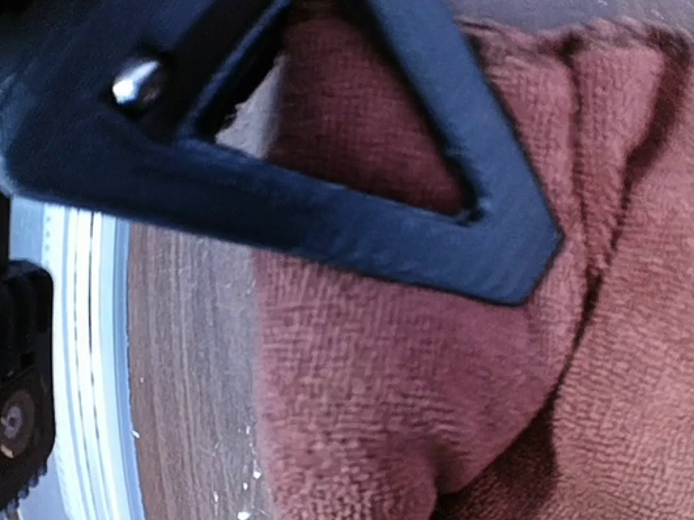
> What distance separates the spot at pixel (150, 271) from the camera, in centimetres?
17.5 centimetres.
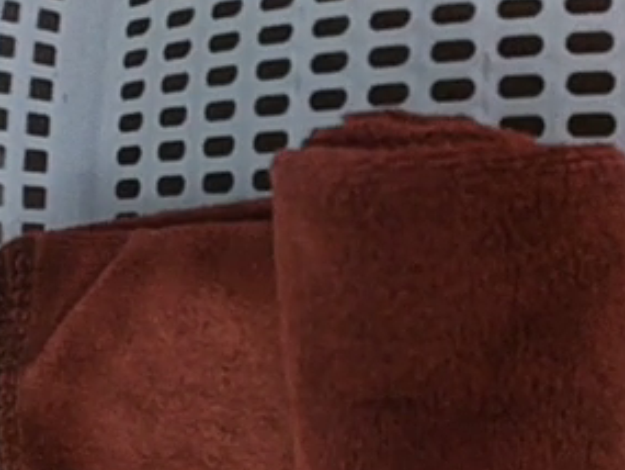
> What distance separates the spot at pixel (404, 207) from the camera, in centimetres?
12.4 centimetres.
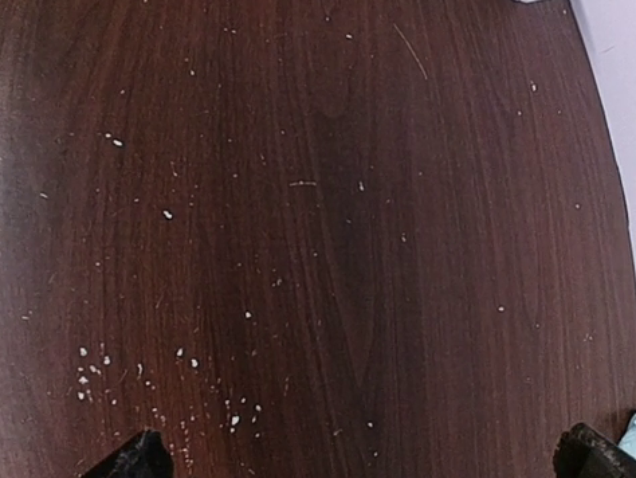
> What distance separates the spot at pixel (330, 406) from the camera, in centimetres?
27.1 centimetres.
